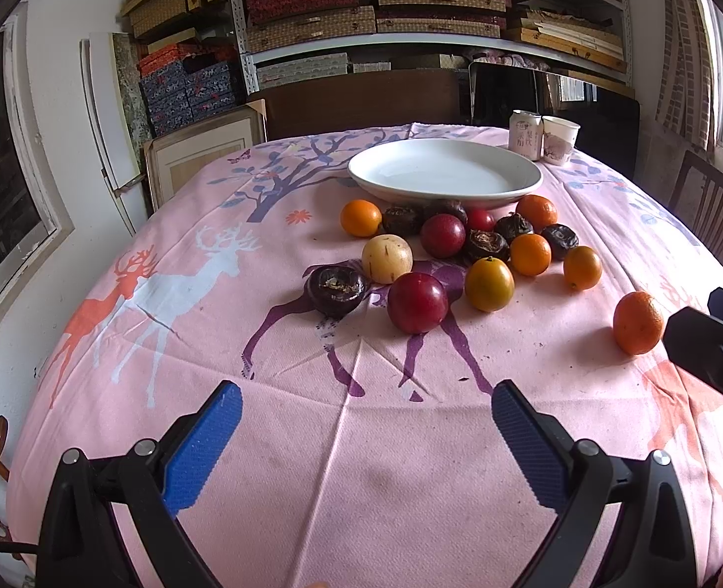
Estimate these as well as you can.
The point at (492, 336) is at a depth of 7.6 in.
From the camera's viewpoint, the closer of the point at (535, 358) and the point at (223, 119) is the point at (535, 358).
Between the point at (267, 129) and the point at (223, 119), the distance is 8.3 in.
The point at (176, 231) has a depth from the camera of 14.0 in.
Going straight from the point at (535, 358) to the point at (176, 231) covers 16.9 in.
